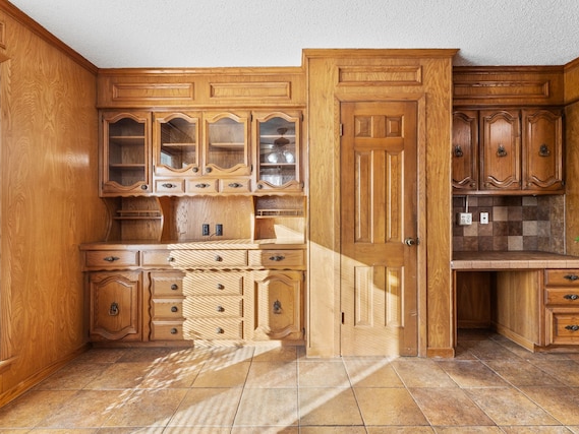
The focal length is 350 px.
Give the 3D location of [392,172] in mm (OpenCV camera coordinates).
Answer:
(846, -368, 2896)

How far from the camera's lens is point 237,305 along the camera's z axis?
3138mm

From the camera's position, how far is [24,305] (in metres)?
2.45

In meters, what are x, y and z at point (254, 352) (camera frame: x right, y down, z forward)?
(-0.30, 1.17, 3.05)

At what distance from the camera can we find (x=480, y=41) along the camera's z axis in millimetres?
2739

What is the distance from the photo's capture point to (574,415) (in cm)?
206

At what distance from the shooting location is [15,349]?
2367 mm

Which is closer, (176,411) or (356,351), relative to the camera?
(176,411)

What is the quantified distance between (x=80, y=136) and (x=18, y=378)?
1.91m

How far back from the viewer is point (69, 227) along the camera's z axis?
295 cm

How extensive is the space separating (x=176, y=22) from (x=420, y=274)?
2653 millimetres

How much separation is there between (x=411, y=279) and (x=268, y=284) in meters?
1.22

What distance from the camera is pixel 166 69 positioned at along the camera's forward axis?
3.22 m

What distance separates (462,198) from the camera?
352cm

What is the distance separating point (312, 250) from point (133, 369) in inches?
65.7

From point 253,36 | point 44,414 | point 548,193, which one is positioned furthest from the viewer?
point 548,193

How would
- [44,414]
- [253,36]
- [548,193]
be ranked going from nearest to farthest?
1. [44,414]
2. [253,36]
3. [548,193]

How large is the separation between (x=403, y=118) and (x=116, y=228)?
291 cm

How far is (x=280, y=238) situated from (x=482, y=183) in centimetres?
199

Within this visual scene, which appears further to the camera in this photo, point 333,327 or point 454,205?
point 454,205

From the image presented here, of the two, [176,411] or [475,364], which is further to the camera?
[475,364]

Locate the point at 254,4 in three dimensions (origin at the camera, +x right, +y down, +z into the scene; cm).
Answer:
(-22, -137, 228)

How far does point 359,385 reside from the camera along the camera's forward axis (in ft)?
7.99
